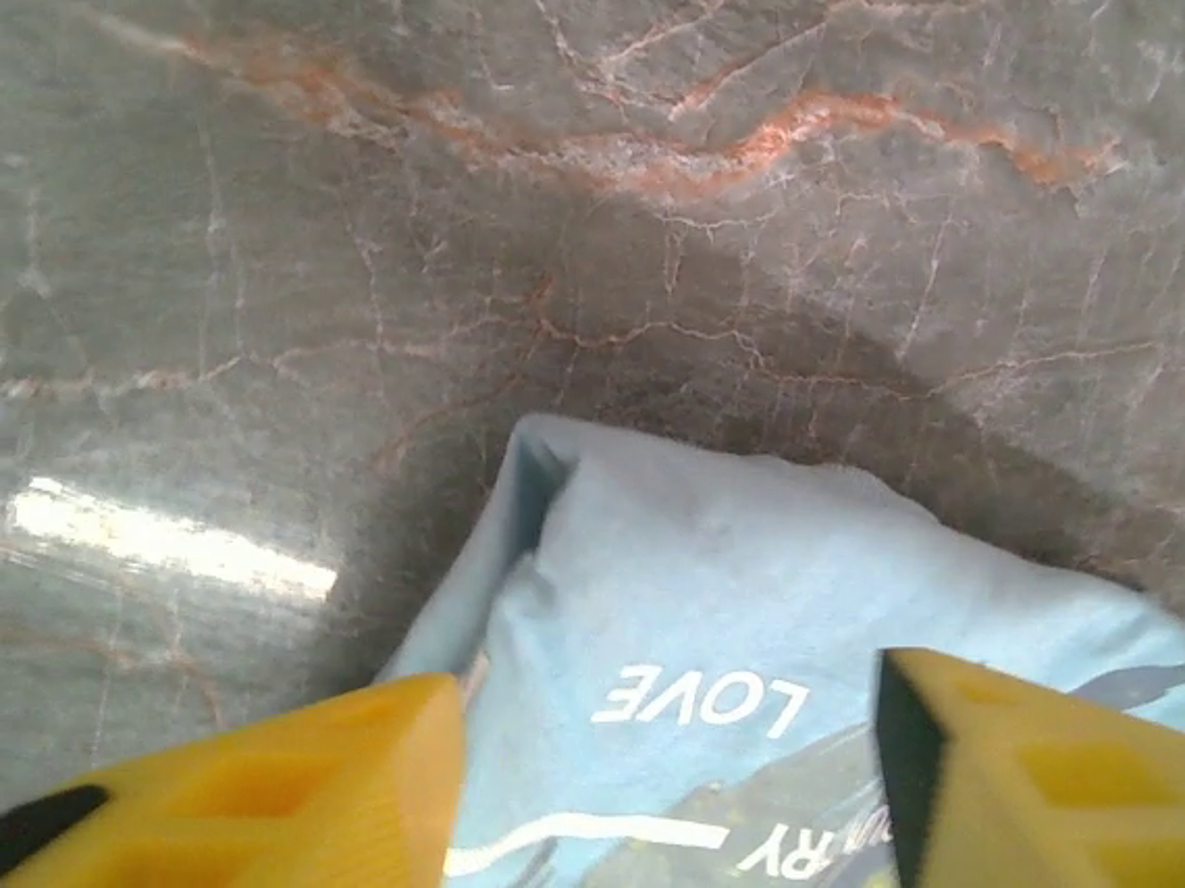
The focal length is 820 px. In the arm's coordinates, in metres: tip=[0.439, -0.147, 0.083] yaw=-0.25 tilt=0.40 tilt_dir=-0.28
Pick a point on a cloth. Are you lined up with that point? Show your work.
Cloth: at (662, 616)
Spot straight below the gripper: (571, 521)
Offset right in the image ≈ 0.013 m
Offset up in the image ≈ -0.022 m
Image right, in the arm's axes = (cos(yaw), sin(yaw)) = (cos(-0.25), sin(-0.25)) = (0.969, -0.247)
Image up, in the arm's axes = (-sin(yaw), cos(yaw)) = (0.247, 0.969)
Move = offset right × image right + offset up × image up = 0.013 × (0.969, -0.247) + (-0.022) × (0.247, 0.969) = (0.007, -0.025) m
New position = tip + move = (0.439, -0.147) + (0.007, -0.025) = (0.446, -0.172) m
Length of the move = √(0.007² + (-0.025)²) = 0.026 m
Lined up (within 0.02 m)? 0.026 ≥ 0.02, so no
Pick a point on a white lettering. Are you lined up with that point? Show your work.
White lettering: at (714, 716)
Spot straight below the gripper: (571, 521)
Offset right in the image ≈ 0.023 m
Offset up in the image ≈ -0.050 m
Image right, in the arm's axes = (cos(yaw), sin(yaw)) = (cos(-0.25), sin(-0.25)) = (0.969, -0.247)
Image up, in the arm's axes = (-sin(yaw), cos(yaw)) = (0.247, 0.969)
Move = offset right × image right + offset up × image up = 0.023 × (0.969, -0.247) + (-0.050) × (0.247, 0.969) = (0.010, -0.054) m
New position = tip + move = (0.439, -0.147) + (0.010, -0.054) = (0.449, -0.201) m
Length of the move = √(0.010² + (-0.054)²) = 0.055 m
Lined up (within 0.02 m)? 0.055 ≥ 0.02, so no
